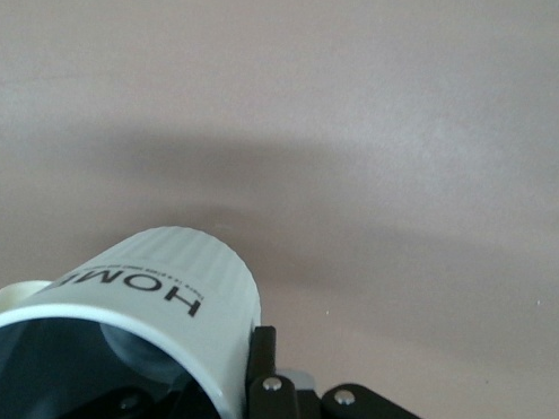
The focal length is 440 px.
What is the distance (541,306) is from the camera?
310mm

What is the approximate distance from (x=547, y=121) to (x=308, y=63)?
0.166m

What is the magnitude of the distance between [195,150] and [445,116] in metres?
0.176

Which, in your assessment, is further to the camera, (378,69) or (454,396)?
(454,396)

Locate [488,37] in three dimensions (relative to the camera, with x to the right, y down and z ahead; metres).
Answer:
(0.140, -0.115, 0.285)

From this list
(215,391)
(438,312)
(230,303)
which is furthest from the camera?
(438,312)

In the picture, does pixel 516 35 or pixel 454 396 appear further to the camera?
pixel 454 396

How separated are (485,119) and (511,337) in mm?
156

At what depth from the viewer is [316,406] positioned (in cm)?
11.6

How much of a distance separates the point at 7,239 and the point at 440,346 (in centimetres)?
33.8

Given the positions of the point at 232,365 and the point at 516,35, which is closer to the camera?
the point at 232,365

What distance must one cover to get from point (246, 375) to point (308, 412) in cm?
2.5

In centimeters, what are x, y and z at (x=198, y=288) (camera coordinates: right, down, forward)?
(-2.5, 2.4, 13.7)

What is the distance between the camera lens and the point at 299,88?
30.1cm

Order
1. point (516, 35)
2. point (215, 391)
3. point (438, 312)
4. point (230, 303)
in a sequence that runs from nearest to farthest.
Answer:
point (215, 391) → point (230, 303) → point (516, 35) → point (438, 312)

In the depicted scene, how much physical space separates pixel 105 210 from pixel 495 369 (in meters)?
0.309

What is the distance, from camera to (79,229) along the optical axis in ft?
1.089

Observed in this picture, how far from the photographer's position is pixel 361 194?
12.17 inches

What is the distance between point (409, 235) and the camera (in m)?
0.310

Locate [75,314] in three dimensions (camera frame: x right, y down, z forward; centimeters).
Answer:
(-5.0, 2.6, 10.8)

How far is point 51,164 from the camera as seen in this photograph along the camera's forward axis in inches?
12.83

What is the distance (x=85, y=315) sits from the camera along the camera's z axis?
4.27 inches

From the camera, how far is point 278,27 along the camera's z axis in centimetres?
29.6
